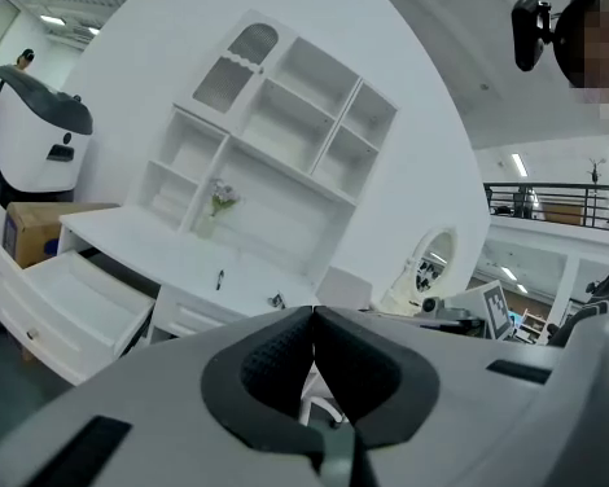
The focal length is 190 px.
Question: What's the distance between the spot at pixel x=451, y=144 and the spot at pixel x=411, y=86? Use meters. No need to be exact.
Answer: 0.66 meters.

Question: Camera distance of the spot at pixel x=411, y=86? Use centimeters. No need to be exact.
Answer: 115 centimeters.

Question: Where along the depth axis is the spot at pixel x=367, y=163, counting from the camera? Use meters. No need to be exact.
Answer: 1.01 meters.

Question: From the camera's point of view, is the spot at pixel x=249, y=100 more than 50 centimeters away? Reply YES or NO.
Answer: YES.

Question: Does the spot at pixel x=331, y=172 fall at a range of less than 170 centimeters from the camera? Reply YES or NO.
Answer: YES.

